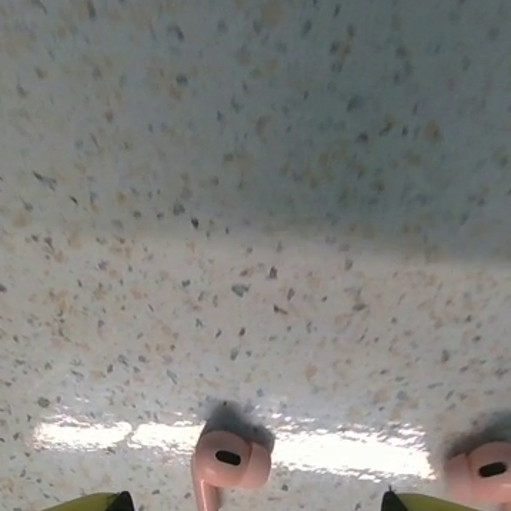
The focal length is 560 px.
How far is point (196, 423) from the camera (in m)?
0.163
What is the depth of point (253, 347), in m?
0.154
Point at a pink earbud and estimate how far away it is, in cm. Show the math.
Location: (227, 461)
Endpoints: (193, 477), (267, 477)
Apparent size = 267 − 193 = 74 px
Actual size ≈ 2.1 cm
Distance from the camera = focal length × actual size / apparent size = 560 × 2.1 / 74 = 15.9 cm
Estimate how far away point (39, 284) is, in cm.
15.8
